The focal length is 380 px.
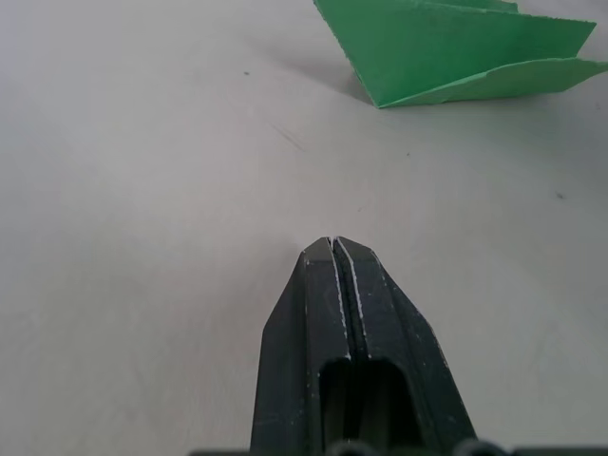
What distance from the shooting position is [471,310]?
110mm

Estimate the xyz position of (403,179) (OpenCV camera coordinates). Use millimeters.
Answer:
(35, -17, 133)

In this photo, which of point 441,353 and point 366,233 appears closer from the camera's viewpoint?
point 441,353

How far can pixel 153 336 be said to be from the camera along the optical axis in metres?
0.093

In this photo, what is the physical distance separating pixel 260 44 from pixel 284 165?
67 millimetres

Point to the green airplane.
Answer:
(456, 52)

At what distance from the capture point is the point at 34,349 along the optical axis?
88 millimetres

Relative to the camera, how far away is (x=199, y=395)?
0.088m

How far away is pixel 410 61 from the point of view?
14.4 centimetres

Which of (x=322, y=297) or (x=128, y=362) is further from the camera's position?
(x=128, y=362)

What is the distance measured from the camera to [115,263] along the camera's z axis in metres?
0.101

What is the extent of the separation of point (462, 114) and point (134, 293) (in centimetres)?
13.9

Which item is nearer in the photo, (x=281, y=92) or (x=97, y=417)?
(x=97, y=417)

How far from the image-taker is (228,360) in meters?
0.093

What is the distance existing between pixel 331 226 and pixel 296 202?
0.014 metres

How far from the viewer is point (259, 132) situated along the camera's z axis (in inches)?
5.31

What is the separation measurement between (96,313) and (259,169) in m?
0.064

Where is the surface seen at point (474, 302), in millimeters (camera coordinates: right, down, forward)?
(51, 23, 112)
